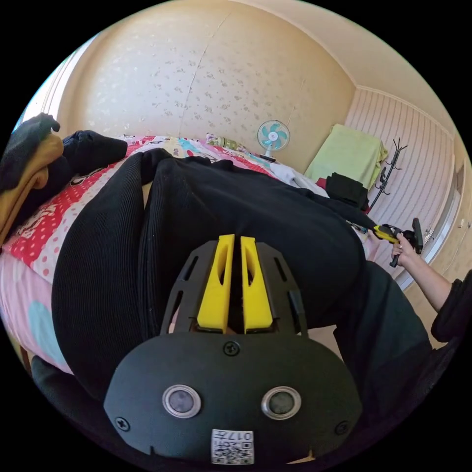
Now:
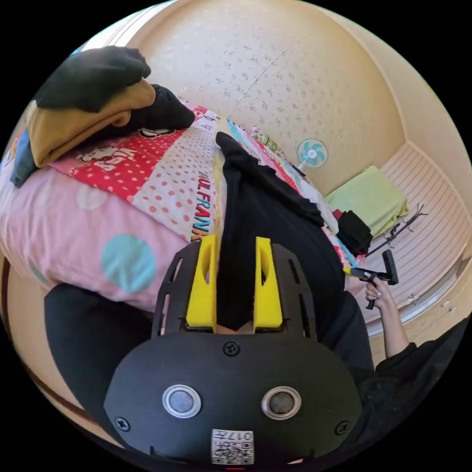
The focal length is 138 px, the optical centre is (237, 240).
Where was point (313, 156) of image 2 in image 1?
[275, 137]
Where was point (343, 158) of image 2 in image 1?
[305, 129]
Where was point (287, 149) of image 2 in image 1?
[247, 142]
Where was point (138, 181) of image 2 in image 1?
[45, 238]
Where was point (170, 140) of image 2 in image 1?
[97, 177]
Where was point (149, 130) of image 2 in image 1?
[80, 177]
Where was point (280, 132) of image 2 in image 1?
[235, 129]
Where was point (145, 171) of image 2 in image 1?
[56, 223]
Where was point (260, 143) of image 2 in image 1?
[217, 146]
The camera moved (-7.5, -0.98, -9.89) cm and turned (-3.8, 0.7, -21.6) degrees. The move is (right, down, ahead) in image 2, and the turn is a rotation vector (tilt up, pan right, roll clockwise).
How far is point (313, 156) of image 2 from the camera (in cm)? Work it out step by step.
Match in image 1: (275, 137)
Lens distortion: too large to triangulate
Depth by eye ≈ 132.7 cm
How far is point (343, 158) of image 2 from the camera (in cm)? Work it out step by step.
Match in image 1: (305, 129)
Lens distortion: too large to triangulate
Depth by eye ≈ 157.4 cm
